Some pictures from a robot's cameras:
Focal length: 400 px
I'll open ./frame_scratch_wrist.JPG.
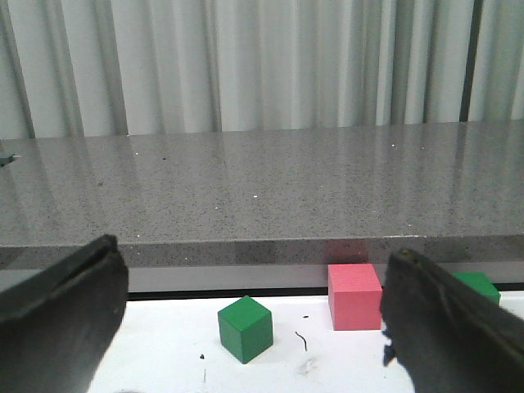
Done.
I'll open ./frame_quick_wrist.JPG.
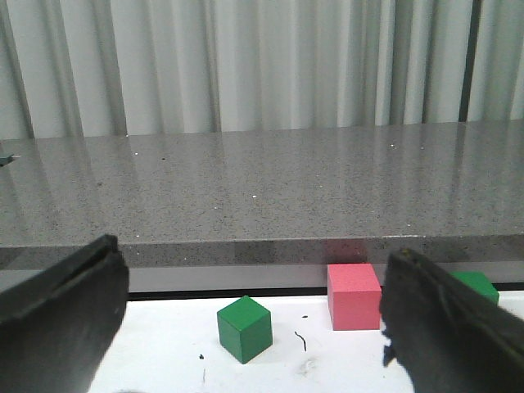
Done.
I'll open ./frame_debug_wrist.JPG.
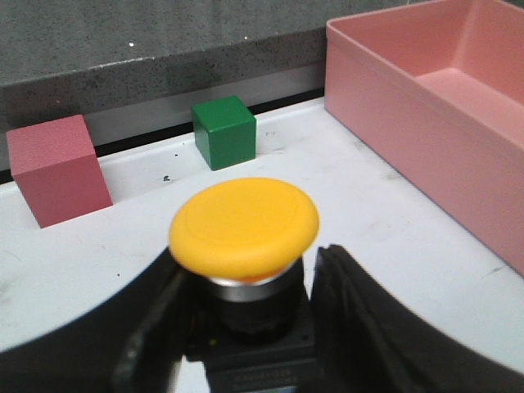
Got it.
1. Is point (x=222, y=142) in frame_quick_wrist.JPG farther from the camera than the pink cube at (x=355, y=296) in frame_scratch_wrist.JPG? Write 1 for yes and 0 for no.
1
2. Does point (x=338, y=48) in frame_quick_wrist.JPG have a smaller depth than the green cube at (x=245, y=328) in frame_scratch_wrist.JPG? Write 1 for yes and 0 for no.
0
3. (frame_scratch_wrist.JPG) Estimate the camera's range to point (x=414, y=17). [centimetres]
~105.8 cm
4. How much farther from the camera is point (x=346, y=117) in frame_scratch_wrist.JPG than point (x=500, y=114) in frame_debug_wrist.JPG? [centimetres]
67.3 cm
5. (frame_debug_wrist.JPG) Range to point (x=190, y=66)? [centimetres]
~39.0 cm
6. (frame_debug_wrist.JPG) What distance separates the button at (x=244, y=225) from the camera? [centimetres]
~9.7 cm
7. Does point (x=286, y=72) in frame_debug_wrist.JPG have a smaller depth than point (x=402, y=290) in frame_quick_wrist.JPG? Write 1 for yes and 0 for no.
0
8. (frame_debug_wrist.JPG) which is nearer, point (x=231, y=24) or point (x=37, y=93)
Point (x=37, y=93)
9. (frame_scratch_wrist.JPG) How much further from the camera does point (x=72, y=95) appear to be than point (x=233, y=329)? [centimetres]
~71.3 cm
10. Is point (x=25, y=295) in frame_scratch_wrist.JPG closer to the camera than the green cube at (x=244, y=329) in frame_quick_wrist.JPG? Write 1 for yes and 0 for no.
1
